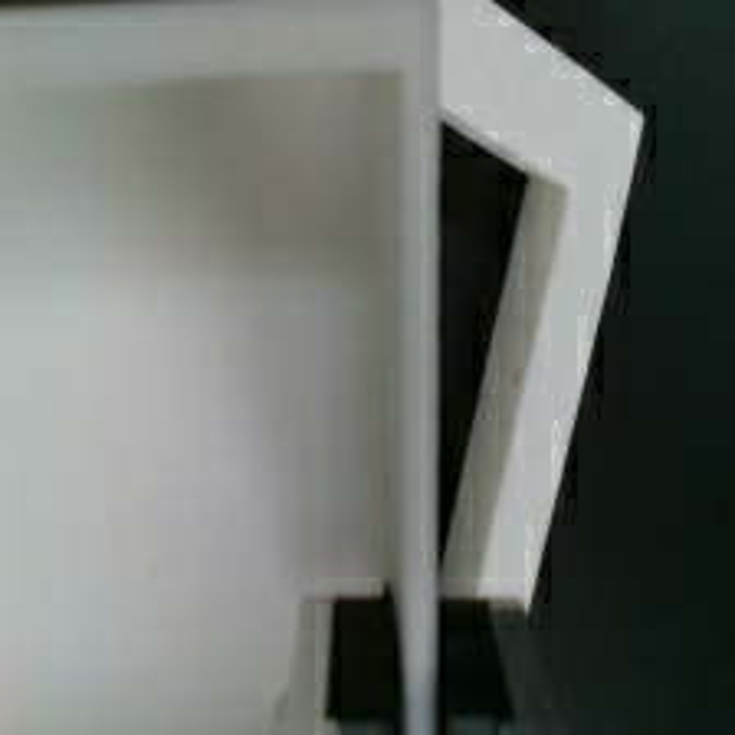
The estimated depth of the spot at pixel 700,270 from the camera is 208 millimeters.
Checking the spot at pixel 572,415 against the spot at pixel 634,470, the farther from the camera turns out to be the spot at pixel 634,470.
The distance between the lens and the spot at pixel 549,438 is 177 millimeters.
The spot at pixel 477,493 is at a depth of 191 millimeters.
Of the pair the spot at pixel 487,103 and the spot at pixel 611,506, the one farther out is the spot at pixel 611,506.
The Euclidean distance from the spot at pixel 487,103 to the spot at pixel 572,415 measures 67 millimeters.
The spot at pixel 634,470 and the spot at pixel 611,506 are 13 millimeters apart.
